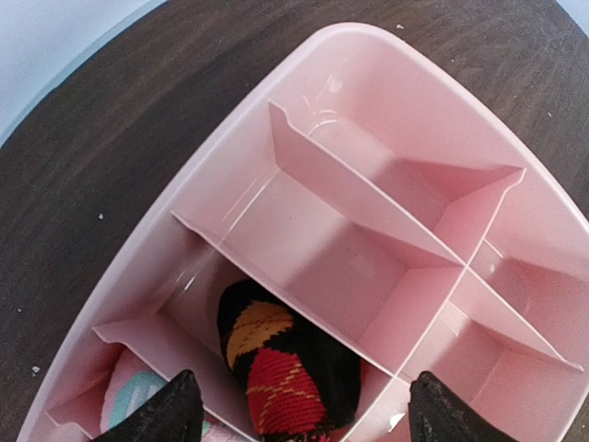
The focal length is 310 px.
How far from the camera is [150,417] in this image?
2.47 inches

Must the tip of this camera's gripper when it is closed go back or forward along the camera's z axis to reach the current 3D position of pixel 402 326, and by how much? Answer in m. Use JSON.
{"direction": "forward", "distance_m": 0.054}

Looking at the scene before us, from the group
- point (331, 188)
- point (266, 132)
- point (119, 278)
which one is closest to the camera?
point (119, 278)

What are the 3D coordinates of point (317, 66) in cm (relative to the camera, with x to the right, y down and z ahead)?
(0.7, -7.6, 13.0)

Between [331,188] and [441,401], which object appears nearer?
[441,401]

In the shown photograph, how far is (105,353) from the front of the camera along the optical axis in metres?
0.126

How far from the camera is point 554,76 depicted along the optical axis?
235 millimetres

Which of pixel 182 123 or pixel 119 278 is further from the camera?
pixel 182 123

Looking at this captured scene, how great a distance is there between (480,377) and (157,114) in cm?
30.7

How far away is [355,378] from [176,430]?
0.269 ft

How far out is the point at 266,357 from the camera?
11.5cm

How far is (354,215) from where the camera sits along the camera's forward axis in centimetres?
17.7

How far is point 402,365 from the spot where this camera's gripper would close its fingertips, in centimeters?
5.0

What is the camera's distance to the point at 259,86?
0.113 meters

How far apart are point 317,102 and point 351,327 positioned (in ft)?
0.451

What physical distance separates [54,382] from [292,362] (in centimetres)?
10.3

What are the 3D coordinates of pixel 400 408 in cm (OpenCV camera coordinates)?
(6.7, 12.2, 18.2)

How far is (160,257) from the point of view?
0.124 m

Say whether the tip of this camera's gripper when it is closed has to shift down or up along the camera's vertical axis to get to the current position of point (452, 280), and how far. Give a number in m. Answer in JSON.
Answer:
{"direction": "up", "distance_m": 0.030}

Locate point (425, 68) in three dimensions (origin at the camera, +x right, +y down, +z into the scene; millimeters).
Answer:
(57, -75, 123)

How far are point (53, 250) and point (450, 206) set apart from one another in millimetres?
287

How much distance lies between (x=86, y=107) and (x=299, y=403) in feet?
0.829

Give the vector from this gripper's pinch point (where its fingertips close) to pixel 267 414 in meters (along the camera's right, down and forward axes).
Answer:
(-0.014, 0.014, 0.005)

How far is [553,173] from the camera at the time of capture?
217 mm

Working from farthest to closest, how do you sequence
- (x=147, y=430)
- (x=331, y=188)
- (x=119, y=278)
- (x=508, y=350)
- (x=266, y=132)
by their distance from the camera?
(x=508, y=350) → (x=331, y=188) → (x=266, y=132) → (x=119, y=278) → (x=147, y=430)

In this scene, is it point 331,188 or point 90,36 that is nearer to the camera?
point 331,188

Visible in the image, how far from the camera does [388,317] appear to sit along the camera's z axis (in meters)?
0.172
